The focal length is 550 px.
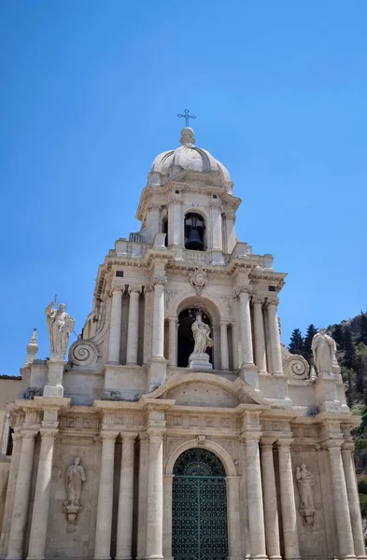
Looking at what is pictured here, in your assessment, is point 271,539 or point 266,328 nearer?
point 271,539

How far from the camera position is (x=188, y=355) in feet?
83.4

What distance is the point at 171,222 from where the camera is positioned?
82.7 feet

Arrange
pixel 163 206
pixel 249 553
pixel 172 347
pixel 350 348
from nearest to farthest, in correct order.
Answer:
pixel 249 553 → pixel 172 347 → pixel 163 206 → pixel 350 348

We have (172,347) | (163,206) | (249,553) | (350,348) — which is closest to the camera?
(249,553)

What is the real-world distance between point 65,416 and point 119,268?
6515 mm

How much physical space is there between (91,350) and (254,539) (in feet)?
30.3

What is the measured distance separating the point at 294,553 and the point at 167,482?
5116 millimetres

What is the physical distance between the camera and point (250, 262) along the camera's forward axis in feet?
77.5

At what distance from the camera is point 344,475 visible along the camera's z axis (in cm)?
2109

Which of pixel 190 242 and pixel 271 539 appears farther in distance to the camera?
pixel 190 242

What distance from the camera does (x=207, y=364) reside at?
2175cm

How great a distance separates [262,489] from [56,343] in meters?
9.44

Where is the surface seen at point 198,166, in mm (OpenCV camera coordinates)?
(747, -5670, 27438)

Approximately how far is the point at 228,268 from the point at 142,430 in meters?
7.98

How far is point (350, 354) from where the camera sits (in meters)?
73.1

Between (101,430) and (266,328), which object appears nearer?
(101,430)

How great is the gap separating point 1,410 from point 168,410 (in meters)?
11.2

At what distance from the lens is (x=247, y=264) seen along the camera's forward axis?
23.6 m

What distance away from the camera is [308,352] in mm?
71000

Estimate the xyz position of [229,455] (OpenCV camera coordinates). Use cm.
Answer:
(171, 655, 2055)

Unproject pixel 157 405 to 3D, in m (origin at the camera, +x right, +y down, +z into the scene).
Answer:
(-0.94, 4.51, 19.70)

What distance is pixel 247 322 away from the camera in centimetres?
2286
